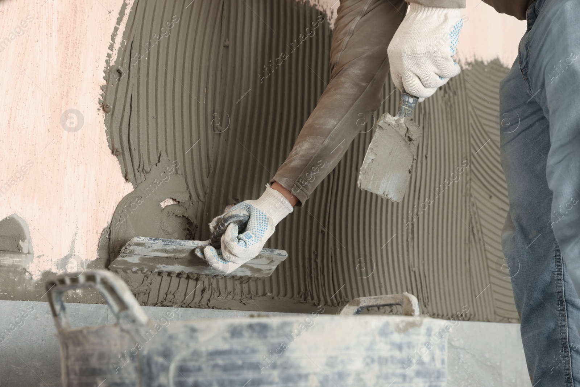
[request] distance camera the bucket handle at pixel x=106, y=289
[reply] 74.7 centimetres.
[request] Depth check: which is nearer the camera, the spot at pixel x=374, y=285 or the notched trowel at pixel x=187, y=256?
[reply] The notched trowel at pixel x=187, y=256.
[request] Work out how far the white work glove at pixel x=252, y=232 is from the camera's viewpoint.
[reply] 105.8 centimetres.
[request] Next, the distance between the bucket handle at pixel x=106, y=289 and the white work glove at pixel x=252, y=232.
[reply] 34.7 centimetres.
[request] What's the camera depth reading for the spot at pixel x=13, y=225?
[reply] 108.1 centimetres.
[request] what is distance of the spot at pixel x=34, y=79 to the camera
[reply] 113.1 centimetres.
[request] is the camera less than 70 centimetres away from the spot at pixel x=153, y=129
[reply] Nope.
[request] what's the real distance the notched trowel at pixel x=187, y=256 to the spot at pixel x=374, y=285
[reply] 45.9 centimetres.
